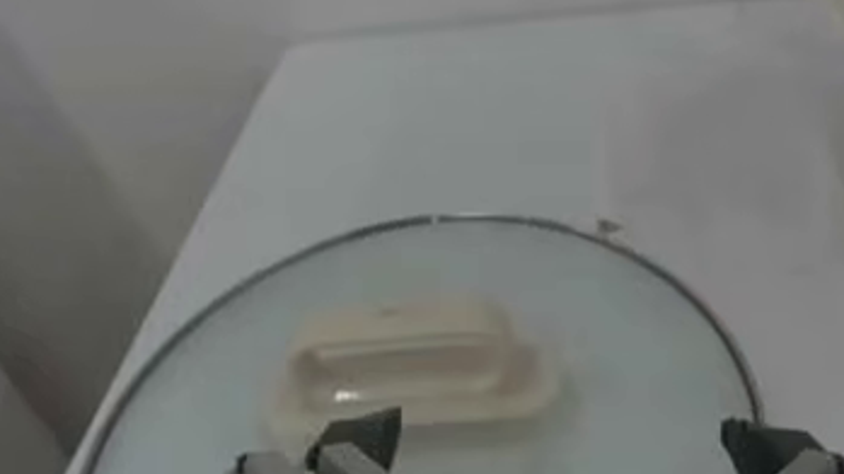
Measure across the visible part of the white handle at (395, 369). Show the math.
Physical size ~ 10.5 cm
Endpoints: (277, 389), (535, 347)
Size in the image = sqrt((535 - 277)**2 + (389 - 347)**2) = 261 px
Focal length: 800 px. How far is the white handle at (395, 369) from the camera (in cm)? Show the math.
Depth = focal length * physical size / size in the image = 800 * 10.5 / 261 = 32.2 cm
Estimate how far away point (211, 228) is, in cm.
47.3
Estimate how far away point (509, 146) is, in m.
0.513
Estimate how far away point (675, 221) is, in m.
0.444
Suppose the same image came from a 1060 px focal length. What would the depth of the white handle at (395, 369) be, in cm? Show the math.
Depth = focal length * physical size / size in the image = 1060 * 10.5 / 261 = 42.6 cm
